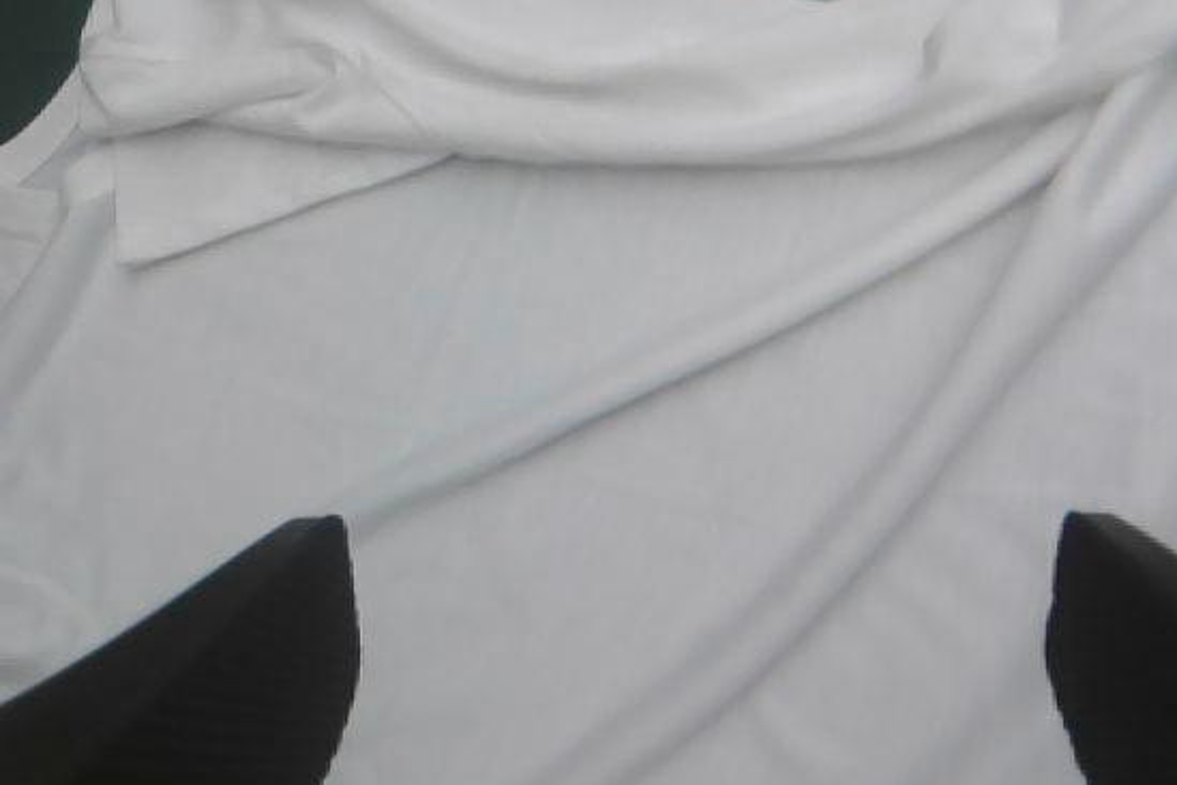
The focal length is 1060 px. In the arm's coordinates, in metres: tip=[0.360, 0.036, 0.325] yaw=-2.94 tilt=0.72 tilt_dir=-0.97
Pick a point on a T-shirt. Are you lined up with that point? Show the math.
T-shirt: at (702, 329)
Spot straight below the gripper: (924, 620)
Gap right in the image ≈ -0.073 m
Gap up in the image ≈ 0.099 m
Image right, in the arm's axes = (cos(yaw), sin(yaw)) = (cos(-2.94), sin(-2.94)) = (-0.980, -0.200)
Image up, in the arm's axes = (-sin(yaw), cos(yaw)) = (0.200, -0.980)
Move = gap right * image right + gap up * image up = -0.073 * (-0.980, -0.200) + 0.099 * (0.200, -0.980) = (0.091, -0.082) m
Goal = tip + move = (0.360, 0.036) + (0.091, -0.082) = (0.451, -0.046) m
Distance to move = sqrt(0.091^2 + (-0.082)^2) = 0.122 m
Lined up (within 0.02 m)? 0.122 >= 0.02, so no
